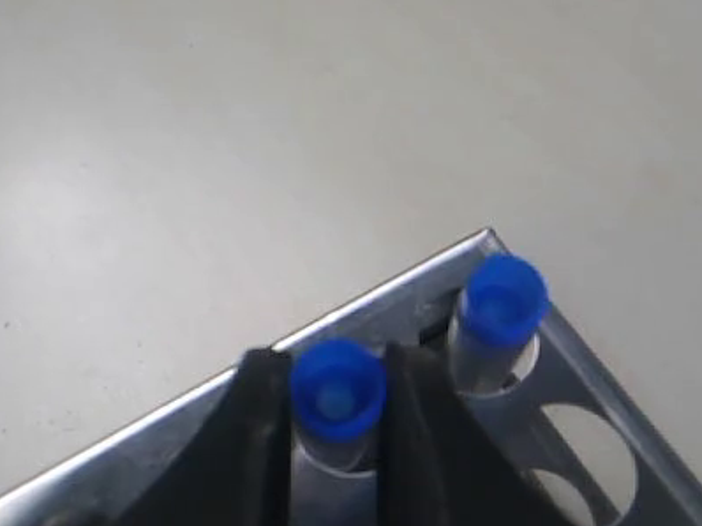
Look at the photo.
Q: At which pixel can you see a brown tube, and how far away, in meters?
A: I can't spot any brown tube.
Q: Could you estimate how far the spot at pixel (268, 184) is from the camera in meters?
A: approximately 0.28 m
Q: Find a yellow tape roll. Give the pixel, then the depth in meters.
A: I can't find the yellow tape roll in this picture.
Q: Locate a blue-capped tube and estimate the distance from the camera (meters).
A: (339, 385), 0.11 m
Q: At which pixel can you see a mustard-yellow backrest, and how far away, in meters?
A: There isn't a mustard-yellow backrest in this view.
